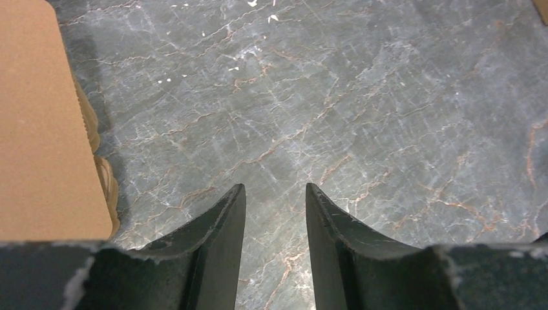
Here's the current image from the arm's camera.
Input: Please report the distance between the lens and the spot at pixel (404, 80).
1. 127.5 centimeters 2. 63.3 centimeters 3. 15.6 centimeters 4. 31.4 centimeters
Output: 4.
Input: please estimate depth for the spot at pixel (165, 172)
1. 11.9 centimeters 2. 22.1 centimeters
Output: 2.
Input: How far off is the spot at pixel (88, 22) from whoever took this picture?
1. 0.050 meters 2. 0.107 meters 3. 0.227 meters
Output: 3.
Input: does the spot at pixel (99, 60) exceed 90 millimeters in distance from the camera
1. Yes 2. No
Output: 1.
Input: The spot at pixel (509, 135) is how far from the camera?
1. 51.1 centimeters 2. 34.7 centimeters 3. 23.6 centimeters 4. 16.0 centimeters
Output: 2.
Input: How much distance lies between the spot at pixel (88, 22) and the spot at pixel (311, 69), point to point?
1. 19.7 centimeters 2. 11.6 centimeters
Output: 1.
